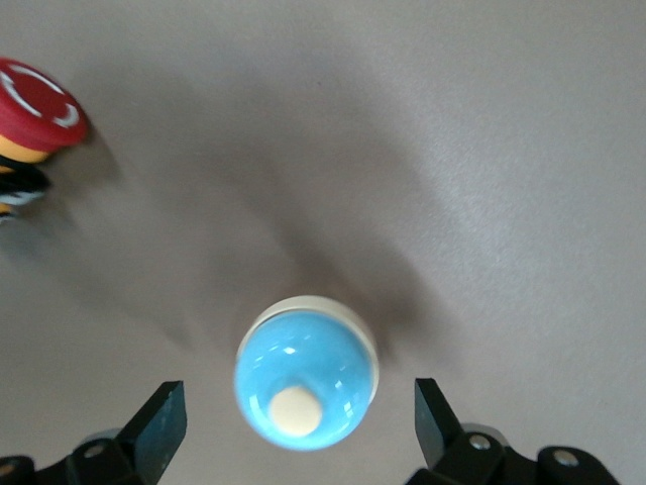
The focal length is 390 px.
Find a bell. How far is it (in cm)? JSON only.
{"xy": [306, 373], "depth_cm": 14.3}
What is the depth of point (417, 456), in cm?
19.0
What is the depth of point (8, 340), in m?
0.198
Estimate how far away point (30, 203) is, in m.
0.182
